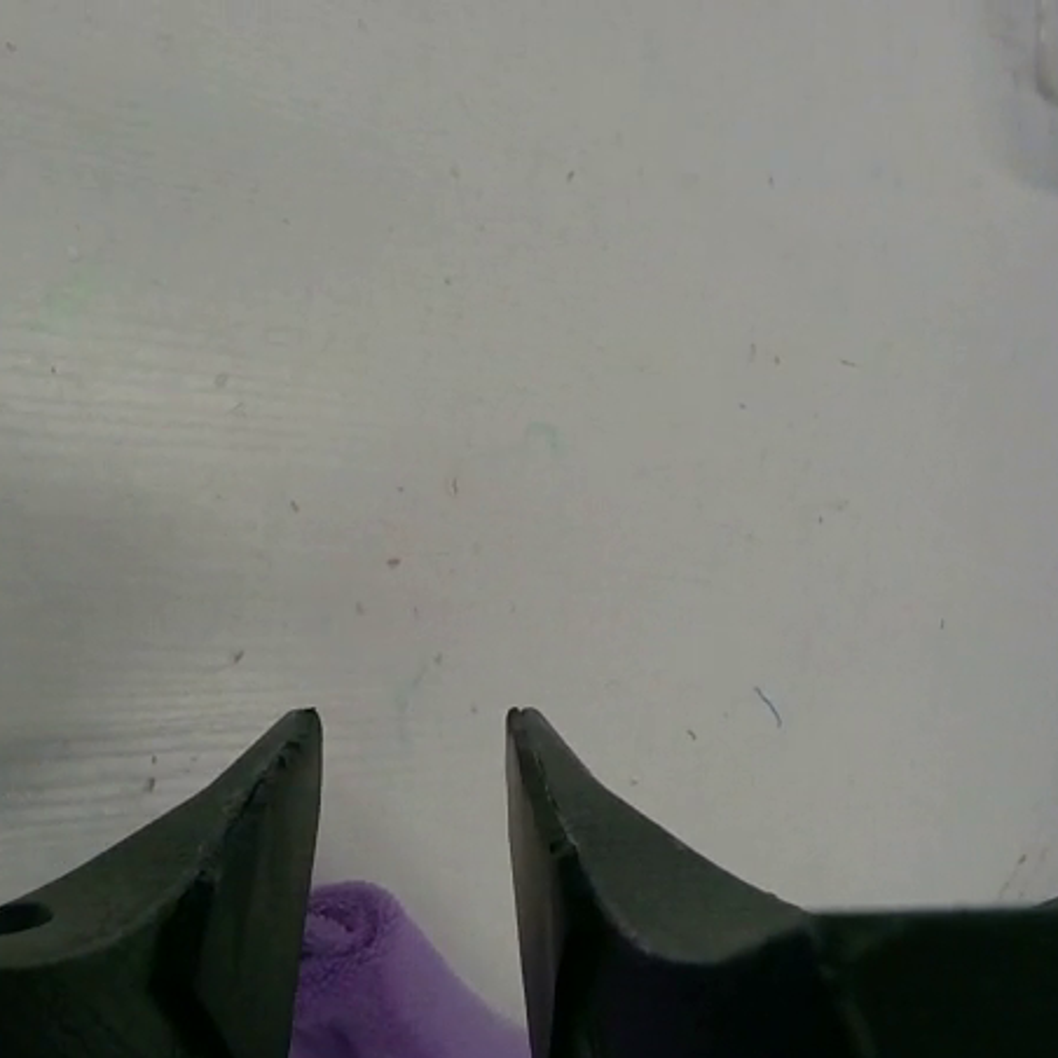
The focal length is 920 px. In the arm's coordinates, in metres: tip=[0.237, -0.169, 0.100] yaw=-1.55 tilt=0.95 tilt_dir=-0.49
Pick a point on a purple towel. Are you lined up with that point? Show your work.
Purple towel: pixel (396, 1042)
Going straight down, the gripper lands at: (218, 653)
Gap right in the image ≈ 0.043 m
Gap up in the image ≈ -0.107 m
Image right, in the arm's axes = (cos(yaw), sin(yaw)) = (cos(-1.55), sin(-1.55)) = (0.021, -1.000)
Image up, in the arm's axes = (-sin(yaw), cos(yaw)) = (1.000, 0.021)
Move = gap right · image right + gap up · image up = 0.043 · (0.021, -1.000) + (-0.107) · (1.000, 0.021) = (-0.106, -0.045) m
Goal = tip + move = (0.237, -0.169) + (-0.106, -0.045) = (0.131, -0.214) m
Length of the move = √((-0.106)² + (-0.045)²) = 0.115 m
Lined up (within 0.02 m)? 0.115 ≥ 0.02, so no
